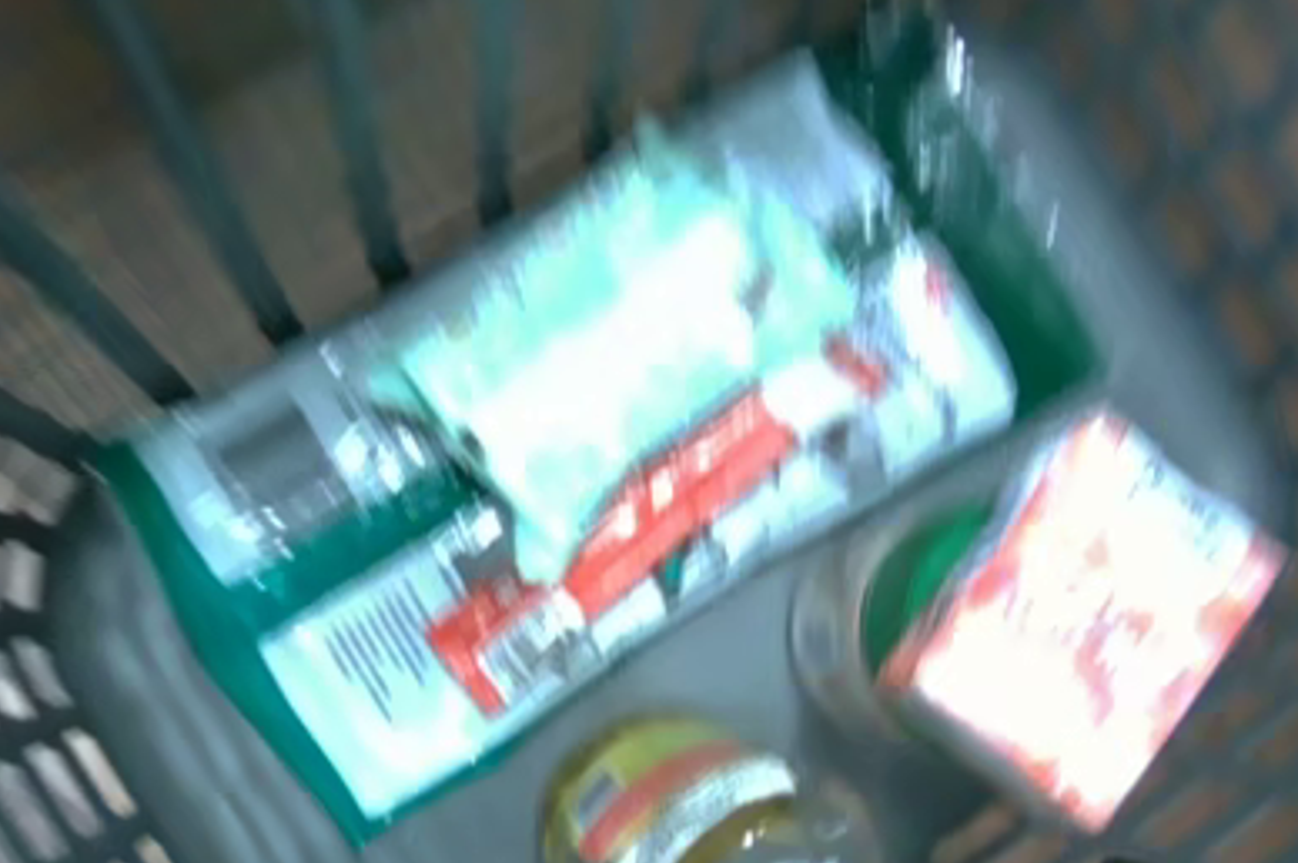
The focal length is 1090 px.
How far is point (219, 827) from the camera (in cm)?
32.1
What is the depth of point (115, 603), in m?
0.323
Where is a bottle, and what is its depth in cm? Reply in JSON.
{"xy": [714, 854], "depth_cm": 19.1}
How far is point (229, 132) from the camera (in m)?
0.213
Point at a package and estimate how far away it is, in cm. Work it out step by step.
Pixel: (1095, 607)
Endpoints: (981, 762), (1188, 483)
Span in the image = √((1188 − 981)² + (762 − 483)²) = 347 px
True span ≈ 7.8 cm
Distance = focal length × true span ÷ span in the image = 1090 × 7.8 ÷ 347 = 24.5 cm
